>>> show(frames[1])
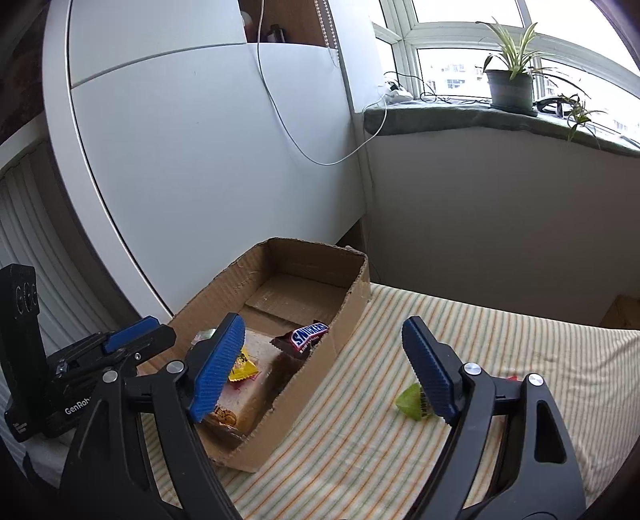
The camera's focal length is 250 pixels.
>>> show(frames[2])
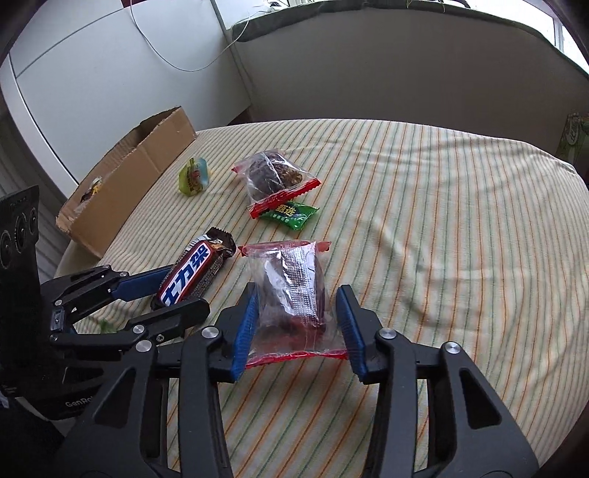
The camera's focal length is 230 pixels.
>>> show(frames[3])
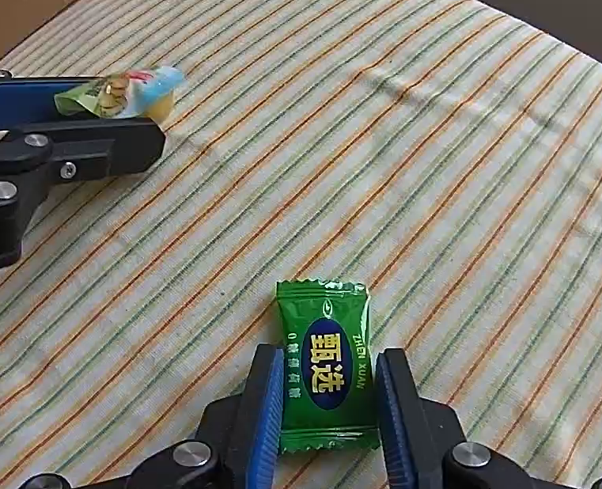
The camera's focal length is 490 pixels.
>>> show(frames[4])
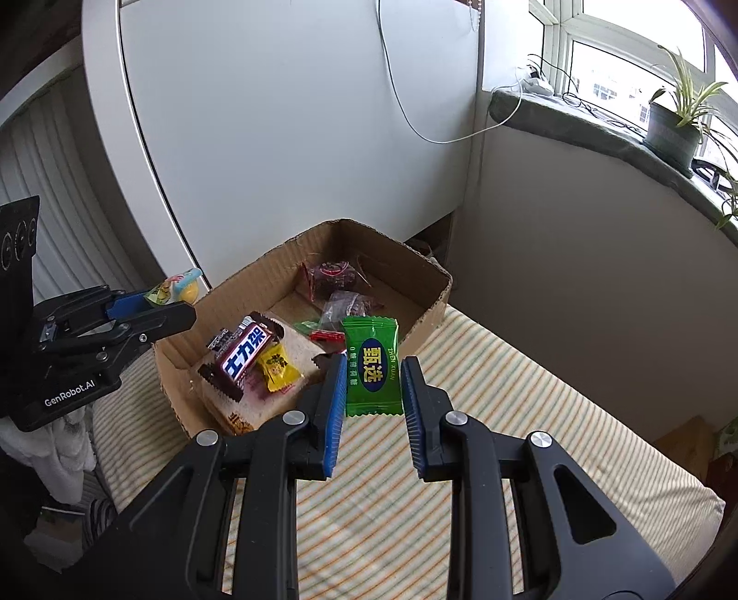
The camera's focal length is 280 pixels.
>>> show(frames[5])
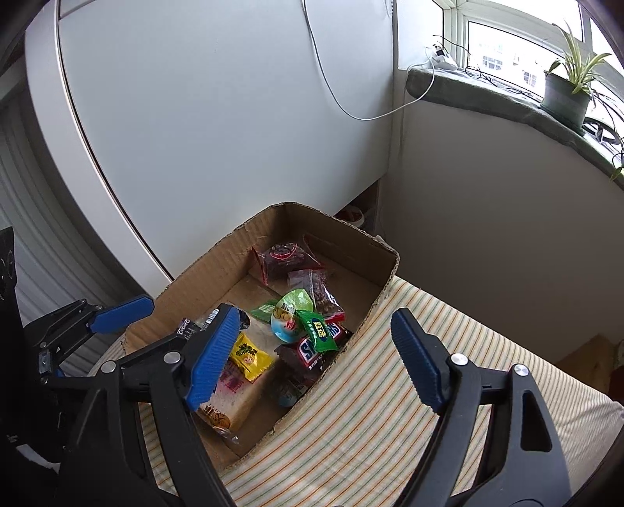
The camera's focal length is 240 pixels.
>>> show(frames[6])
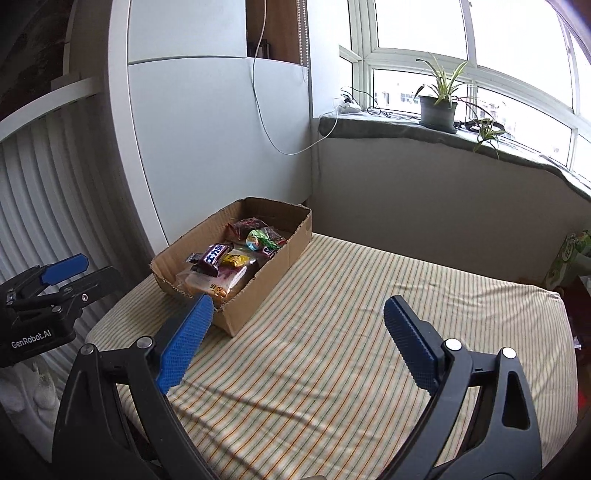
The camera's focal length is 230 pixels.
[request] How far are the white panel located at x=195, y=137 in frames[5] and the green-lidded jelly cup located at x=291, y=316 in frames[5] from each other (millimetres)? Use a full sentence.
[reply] The segment joining the white panel located at x=195, y=137 in frames[5] and the green-lidded jelly cup located at x=291, y=316 in frames[5] has a length of 228 millimetres.
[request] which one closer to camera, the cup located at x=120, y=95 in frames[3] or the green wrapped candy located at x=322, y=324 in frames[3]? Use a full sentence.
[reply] Out of the cup located at x=120, y=95 in frames[3] and the green wrapped candy located at x=322, y=324 in frames[3], closest to the camera is the green wrapped candy.
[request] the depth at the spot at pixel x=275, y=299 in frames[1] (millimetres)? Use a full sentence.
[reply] The distance between the camera and the spot at pixel x=275, y=299 in frames[1] comes out to 328 millimetres.
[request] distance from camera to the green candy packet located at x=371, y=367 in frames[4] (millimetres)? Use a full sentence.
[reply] Seen from the camera, the green candy packet located at x=371, y=367 in frames[4] lies at a depth of 116 millimetres.
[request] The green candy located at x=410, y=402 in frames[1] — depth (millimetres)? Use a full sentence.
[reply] Along the camera's viewing axis, the green candy located at x=410, y=402 in frames[1] is 174 millimetres out.
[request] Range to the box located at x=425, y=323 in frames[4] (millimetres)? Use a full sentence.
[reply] Along the camera's viewing axis, the box located at x=425, y=323 in frames[4] is 231 millimetres out.
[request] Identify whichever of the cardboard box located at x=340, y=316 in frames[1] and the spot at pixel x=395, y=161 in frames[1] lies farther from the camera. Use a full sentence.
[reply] As for the cardboard box located at x=340, y=316 in frames[1] and the spot at pixel x=395, y=161 in frames[1], the farther away is the spot at pixel x=395, y=161 in frames[1].
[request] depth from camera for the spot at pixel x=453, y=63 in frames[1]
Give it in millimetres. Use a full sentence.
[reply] From where the picture was taken, the spot at pixel x=453, y=63 in frames[1] is about 844 millimetres away.
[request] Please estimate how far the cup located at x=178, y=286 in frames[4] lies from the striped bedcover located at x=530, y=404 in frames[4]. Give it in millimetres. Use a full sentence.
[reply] The estimated distance from the striped bedcover located at x=530, y=404 in frames[4] to the cup located at x=178, y=286 in frames[4] is 299 millimetres.
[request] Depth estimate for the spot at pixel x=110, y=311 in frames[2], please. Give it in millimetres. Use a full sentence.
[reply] The spot at pixel x=110, y=311 in frames[2] appears at a camera distance of 154 millimetres.
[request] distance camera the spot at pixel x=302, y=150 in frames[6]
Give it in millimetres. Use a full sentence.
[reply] The spot at pixel x=302, y=150 in frames[6] sits 780 millimetres from the camera.
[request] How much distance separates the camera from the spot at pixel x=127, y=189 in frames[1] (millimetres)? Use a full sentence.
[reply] Measured from the camera, the spot at pixel x=127, y=189 in frames[1] is 235 millimetres away.
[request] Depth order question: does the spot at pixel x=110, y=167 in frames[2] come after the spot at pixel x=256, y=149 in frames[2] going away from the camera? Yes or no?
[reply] yes
